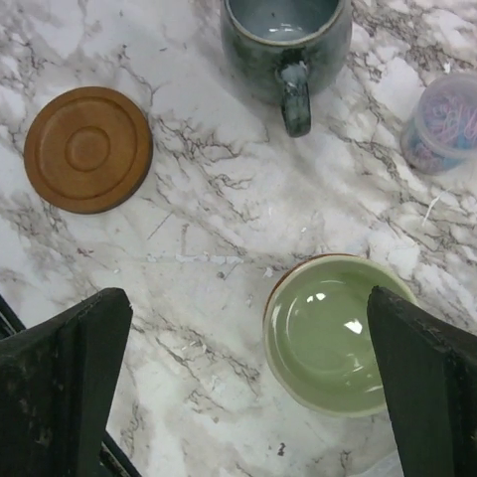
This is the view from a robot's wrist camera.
Input: The brown coaster at (87, 139) is fixed in place; which horizontal direction should the grey-blue mug at (284, 35) be shifted to reach it?
A. right
B. left
Output: B
Input: With respect to the picture, does the grey-blue mug at (284, 35) head down or up to reach the brown coaster at (87, 139)?
A. down
B. up
Output: A
Input: Is the brown coaster at (87, 139) too wide to fit between gripper fingers that open to 30 cm?
A. No
B. Yes
Output: A
